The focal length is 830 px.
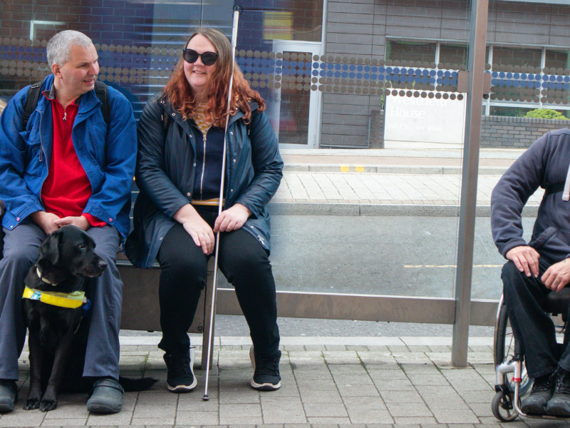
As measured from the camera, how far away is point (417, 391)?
3922mm

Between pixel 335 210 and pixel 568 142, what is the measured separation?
139 centimetres

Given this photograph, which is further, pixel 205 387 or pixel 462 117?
pixel 462 117

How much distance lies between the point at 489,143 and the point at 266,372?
171 centimetres

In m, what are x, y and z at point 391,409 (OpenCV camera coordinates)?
(0.47, 0.86, 3.64)

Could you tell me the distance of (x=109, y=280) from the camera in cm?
362

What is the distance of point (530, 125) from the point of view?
4451 millimetres

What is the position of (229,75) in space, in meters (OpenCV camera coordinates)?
(-0.27, -0.67, 4.02)

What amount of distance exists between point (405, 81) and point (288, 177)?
811 mm

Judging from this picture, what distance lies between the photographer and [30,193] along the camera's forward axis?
3784 mm

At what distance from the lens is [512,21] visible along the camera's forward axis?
4.48 metres

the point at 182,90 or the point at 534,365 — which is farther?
the point at 182,90

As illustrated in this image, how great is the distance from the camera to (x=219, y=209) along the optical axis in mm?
3895

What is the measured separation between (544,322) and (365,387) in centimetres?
99

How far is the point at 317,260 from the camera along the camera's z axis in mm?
4583

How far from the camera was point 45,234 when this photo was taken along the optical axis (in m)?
3.77

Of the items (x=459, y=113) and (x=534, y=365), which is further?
(x=459, y=113)

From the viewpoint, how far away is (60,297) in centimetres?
346

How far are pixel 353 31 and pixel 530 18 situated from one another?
974 millimetres

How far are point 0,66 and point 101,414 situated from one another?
6.50 feet

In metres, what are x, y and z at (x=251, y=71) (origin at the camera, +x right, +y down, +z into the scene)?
(-0.18, -0.76, 4.44)
